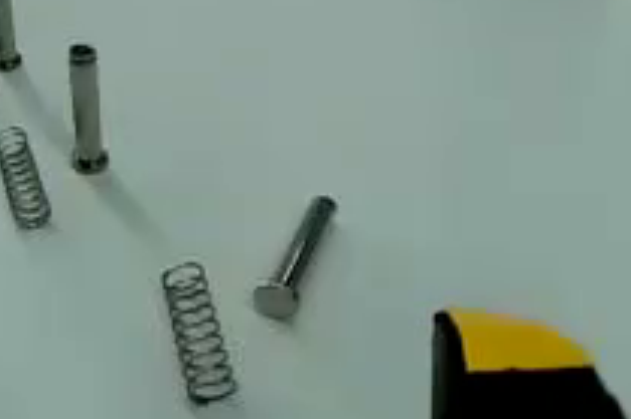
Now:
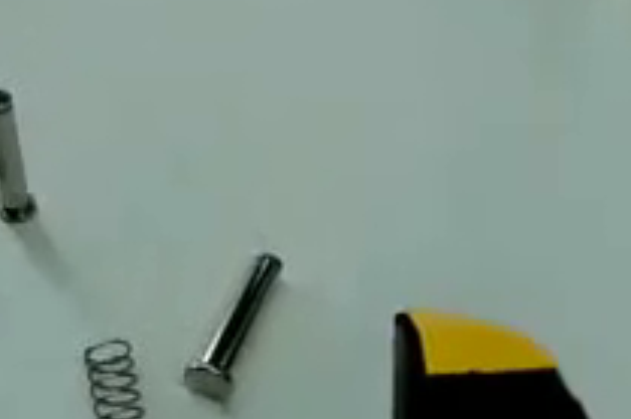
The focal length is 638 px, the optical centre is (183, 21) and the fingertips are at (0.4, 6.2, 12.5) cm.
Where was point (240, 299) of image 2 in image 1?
[302, 232]
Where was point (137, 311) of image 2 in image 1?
[204, 248]
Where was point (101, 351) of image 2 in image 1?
[177, 273]
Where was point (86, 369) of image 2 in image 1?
[162, 290]
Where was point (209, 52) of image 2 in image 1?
[256, 36]
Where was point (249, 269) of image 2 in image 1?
[308, 209]
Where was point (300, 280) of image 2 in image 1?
[349, 226]
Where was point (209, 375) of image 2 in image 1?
[278, 293]
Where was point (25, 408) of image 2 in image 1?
[97, 333]
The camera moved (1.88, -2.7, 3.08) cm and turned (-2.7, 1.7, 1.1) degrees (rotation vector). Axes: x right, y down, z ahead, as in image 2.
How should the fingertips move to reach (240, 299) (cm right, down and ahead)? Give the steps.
Match in image 1: (302, 232)
Lens distortion: too large to triangulate
Depth by eye ≈ 20.6 cm
Right of the camera ≈ 2.0 cm
Down from the camera ≈ 9.7 cm
From the fingertips = (right, down, depth) − fingertips = (2.0, 9.7, 20.6) − (0.4, 6.2, 12.5) = (1.6, 3.5, 8.1) cm
Between the fingers? no
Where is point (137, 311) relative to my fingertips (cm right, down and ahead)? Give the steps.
Match in image 1: (204, 248)
Lens distortion: too large to triangulate
Depth by eye ≈ 21.0 cm
Right of the camera ≈ -1.6 cm
Down from the camera ≈ 10.3 cm
From the fingertips = (right, down, depth) − fingertips = (-1.6, 10.3, 21.0) − (0.4, 6.2, 12.5) = (-2.0, 4.1, 8.5) cm
Between the fingers? no
